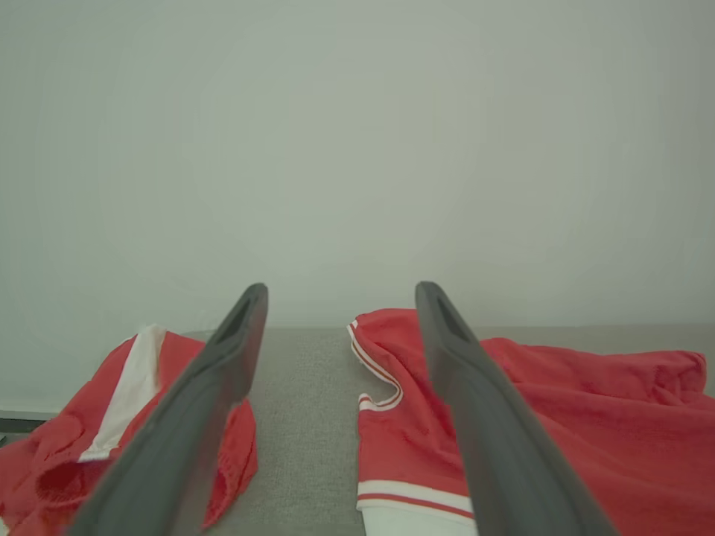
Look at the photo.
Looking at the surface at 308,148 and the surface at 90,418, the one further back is the surface at 308,148.
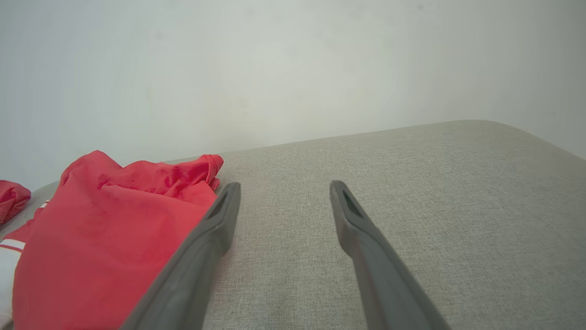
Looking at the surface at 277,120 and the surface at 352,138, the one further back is the surface at 277,120.
